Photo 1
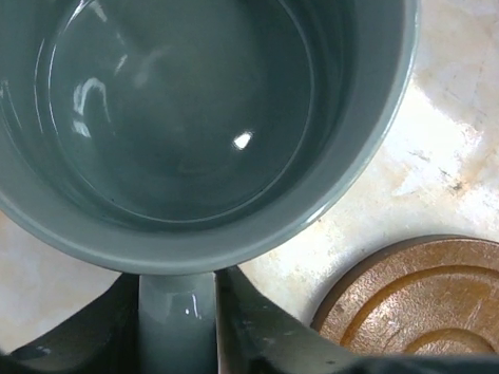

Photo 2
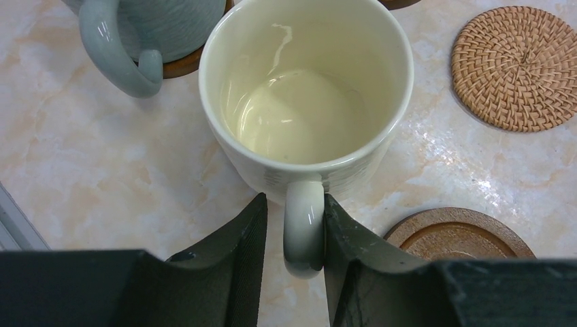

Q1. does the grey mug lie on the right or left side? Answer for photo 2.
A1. Left.

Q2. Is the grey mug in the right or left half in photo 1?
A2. Left.

